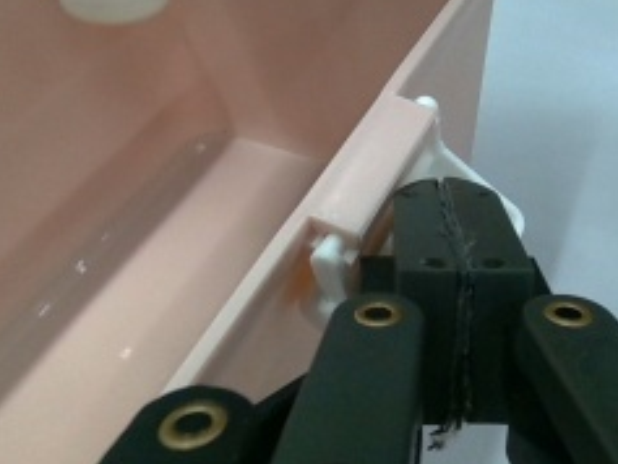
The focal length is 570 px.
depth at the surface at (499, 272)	8.0 cm.
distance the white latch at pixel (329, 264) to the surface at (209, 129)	22.8 cm.
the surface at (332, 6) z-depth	20.7 cm.
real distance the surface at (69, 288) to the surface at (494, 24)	27.4 cm.
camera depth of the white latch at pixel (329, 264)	8.0 cm.
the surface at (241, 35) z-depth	24.3 cm.
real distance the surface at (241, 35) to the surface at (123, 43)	4.9 cm.
